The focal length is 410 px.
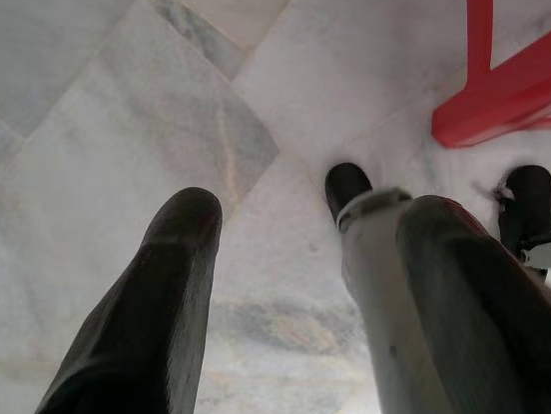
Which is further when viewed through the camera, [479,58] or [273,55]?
[273,55]

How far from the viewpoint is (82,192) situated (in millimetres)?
659

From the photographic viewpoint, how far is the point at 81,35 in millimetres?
646

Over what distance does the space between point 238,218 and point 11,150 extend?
38.4cm

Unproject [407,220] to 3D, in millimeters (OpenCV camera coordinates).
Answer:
(35, 4, 106)

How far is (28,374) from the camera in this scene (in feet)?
2.218

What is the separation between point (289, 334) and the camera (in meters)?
0.651

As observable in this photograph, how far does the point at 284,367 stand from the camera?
25.73 inches

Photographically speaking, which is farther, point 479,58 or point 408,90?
point 408,90

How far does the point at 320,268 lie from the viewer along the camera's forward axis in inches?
25.42

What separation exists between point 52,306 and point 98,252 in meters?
0.119

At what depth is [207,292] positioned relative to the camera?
9.4 cm

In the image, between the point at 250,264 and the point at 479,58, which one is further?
the point at 250,264

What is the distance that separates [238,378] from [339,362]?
165 mm

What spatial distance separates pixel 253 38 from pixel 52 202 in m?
0.416

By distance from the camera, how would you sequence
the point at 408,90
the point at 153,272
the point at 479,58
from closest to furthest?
1. the point at 153,272
2. the point at 479,58
3. the point at 408,90

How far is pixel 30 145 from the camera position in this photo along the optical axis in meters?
0.658

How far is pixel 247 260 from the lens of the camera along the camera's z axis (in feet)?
2.127

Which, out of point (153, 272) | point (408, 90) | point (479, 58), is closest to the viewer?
point (153, 272)

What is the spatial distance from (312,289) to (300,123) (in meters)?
0.262

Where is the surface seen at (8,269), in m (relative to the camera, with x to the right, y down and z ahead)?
(-0.437, 0.102, 0.669)

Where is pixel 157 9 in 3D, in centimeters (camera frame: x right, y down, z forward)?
(-18.7, -31.2, 64.0)

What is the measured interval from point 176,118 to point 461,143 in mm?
439
